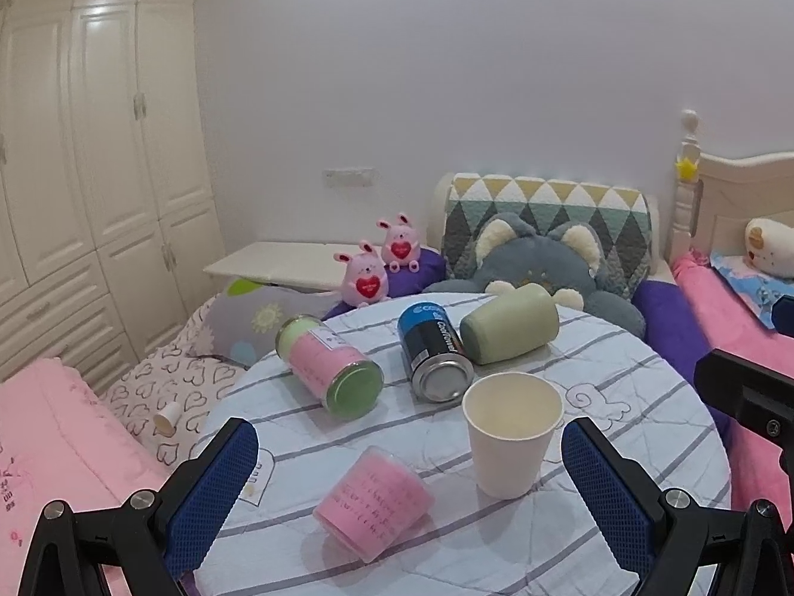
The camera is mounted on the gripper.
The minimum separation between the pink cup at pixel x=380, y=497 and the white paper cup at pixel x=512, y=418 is 4 cm.
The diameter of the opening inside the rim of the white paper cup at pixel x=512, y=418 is 7 cm.
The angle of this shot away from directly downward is 64 degrees.
